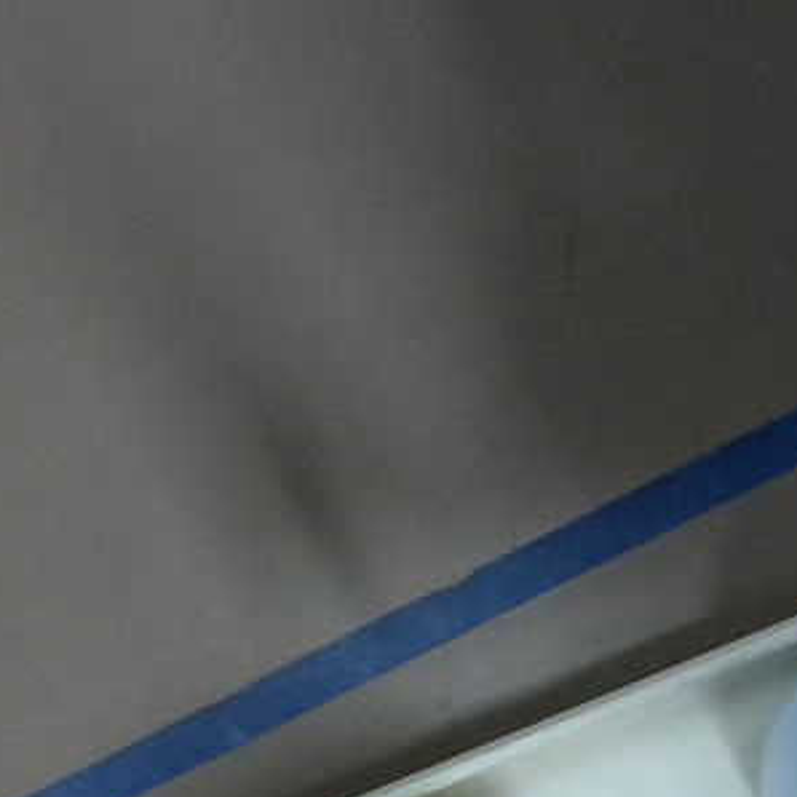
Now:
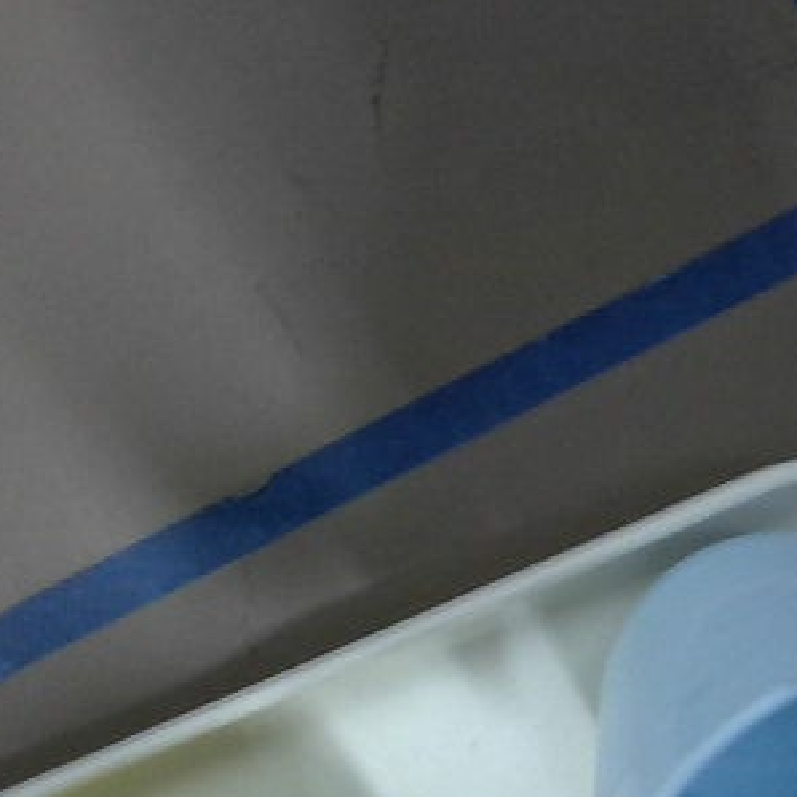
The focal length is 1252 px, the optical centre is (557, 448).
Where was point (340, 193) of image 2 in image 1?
[536, 334]
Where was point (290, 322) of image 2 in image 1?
[491, 443]
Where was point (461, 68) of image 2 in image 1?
[640, 227]
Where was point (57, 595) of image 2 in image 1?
[289, 675]
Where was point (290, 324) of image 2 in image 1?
[491, 445]
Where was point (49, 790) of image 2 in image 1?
out of view
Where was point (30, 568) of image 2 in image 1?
[267, 651]
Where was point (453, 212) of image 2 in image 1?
[632, 349]
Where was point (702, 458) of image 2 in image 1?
out of view
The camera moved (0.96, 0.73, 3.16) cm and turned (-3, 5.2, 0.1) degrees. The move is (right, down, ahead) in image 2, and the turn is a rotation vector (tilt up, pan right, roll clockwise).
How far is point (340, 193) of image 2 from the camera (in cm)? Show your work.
Match in image 1: (536, 334)
Lens distortion: small
Without the rotation = (536, 334) rotated by (3, -5.2, -0.1) degrees = (421, 267)
Shift in x = 421 - 340 = 81 px
Pixels from centre = 421 - 557 = -136 px
Depth = (focal length * move right - pixels from centre * move ahead) / shift = (1252 * 0.96 - (-136) * 3.16) / 81 = (1201.92 - (-429.76)) / 81 = 1631.68 / 81 = 20.1 cm
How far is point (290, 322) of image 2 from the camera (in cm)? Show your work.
Match in image 1: (491, 443)
Lens distortion: small
Without the rotation = (491, 443) rotated by (3, -5.2, -0.1) degrees = (376, 377)
Shift in x = 376 - 290 = 86 px
Pixels from centre = 376 - 557 = -181 px
Depth = (focal length * move right - pixels from centre * move ahead) / shift = (1252 * 0.96 - (-181) * 3.16) / 86 = (1201.92 - (-571.96)) / 86 = 1773.88 / 86 = 20.6 cm
